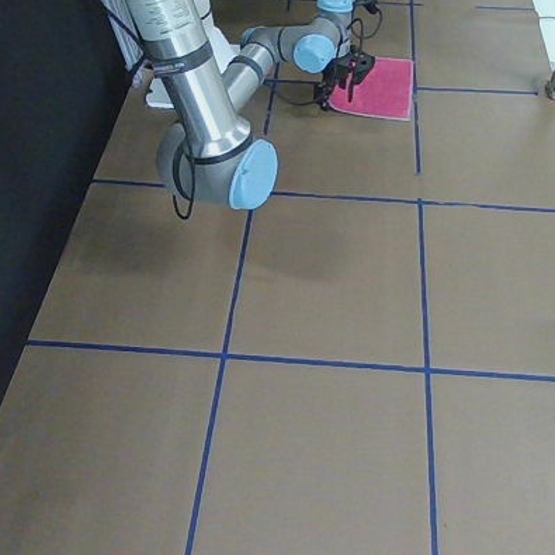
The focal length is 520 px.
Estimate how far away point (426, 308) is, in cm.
107.6
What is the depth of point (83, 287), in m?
1.11
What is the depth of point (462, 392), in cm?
98.0
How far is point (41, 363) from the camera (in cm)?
101.0
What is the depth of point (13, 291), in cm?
114.5
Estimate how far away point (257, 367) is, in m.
1.01
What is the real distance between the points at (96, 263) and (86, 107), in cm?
51.2
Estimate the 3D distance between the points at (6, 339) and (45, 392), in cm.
24.2
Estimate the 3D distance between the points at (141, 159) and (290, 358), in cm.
64.9
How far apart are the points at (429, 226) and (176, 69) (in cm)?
69.7
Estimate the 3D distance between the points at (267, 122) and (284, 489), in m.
0.88
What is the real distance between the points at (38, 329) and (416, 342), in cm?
76.6
